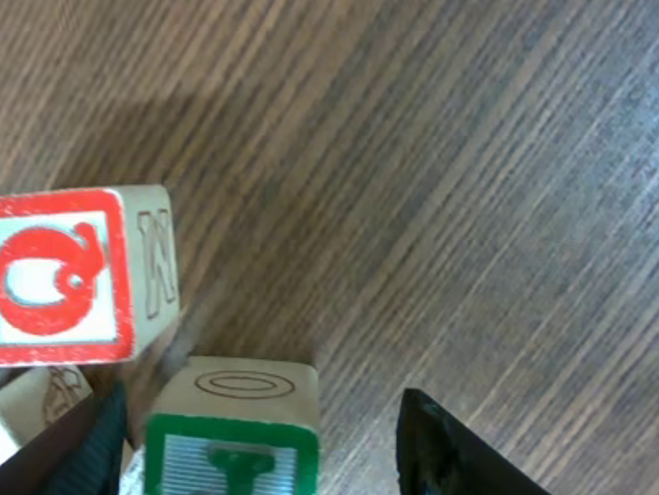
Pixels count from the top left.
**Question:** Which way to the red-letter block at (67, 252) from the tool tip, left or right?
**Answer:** left

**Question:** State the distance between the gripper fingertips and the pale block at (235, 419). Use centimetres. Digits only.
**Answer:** 0.9

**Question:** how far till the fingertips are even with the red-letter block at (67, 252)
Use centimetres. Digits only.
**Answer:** 0.7

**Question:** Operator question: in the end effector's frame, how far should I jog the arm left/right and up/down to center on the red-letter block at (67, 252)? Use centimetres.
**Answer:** left by 3.2, up by 2.9

